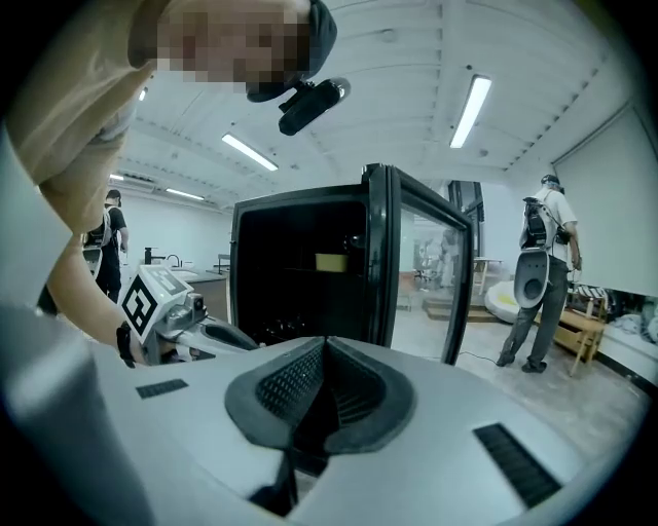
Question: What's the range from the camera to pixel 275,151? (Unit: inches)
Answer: 92.9 in

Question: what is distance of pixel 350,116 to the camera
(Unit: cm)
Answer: 171.1 cm

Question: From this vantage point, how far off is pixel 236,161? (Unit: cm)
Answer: 244.7 cm

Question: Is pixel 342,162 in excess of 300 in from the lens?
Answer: No

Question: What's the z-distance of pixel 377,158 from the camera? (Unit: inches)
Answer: 106.7 in

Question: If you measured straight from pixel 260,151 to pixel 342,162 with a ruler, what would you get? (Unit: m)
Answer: 1.615 m

